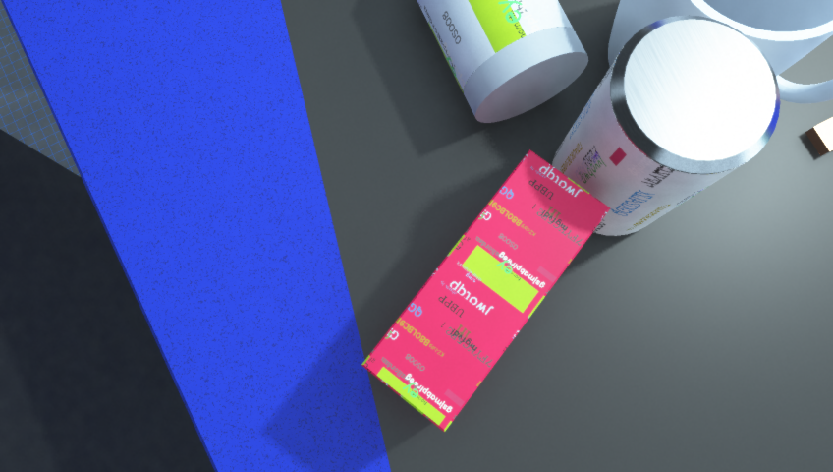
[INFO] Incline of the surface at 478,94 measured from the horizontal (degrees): 69°
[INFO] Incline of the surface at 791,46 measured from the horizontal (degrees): 90°
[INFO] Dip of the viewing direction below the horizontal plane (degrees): 78°
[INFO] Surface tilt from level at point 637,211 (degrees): 90°
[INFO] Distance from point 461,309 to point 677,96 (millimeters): 120 millimeters
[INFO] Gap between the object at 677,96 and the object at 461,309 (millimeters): 10 millimeters
